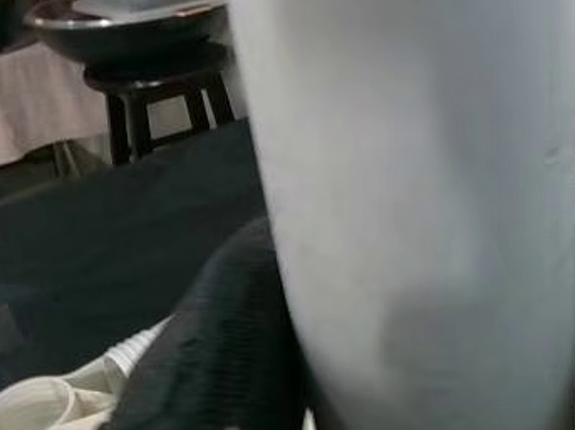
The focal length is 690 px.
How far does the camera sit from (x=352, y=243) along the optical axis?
5.9cm

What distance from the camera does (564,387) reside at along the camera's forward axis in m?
0.069

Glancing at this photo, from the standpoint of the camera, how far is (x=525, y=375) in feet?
0.211

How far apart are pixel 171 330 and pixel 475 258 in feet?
0.100

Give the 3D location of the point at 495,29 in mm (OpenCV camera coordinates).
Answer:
(17, -15, 52)

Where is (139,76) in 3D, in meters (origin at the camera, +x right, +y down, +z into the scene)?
(-0.221, -0.213, 1.074)

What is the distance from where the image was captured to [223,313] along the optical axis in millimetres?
71

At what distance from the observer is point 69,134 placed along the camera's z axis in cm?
129.0

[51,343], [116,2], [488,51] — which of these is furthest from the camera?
[116,2]

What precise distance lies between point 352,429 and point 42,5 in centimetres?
117.7

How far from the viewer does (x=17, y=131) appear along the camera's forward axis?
123.8 cm

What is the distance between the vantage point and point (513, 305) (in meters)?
0.061

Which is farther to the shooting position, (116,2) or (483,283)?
(116,2)

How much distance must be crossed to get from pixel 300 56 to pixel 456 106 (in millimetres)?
14

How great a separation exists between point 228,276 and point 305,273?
1.3cm

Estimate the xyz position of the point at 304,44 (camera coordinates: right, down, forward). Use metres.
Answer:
(0.001, -0.014, 0.056)

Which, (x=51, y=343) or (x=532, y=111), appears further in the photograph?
(x=51, y=343)

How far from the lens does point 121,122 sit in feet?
3.834

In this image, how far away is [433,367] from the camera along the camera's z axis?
0.206 feet

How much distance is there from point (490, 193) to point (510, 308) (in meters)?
0.012

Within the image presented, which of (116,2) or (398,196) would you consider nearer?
(398,196)

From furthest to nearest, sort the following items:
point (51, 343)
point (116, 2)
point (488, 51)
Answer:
point (116, 2) → point (51, 343) → point (488, 51)
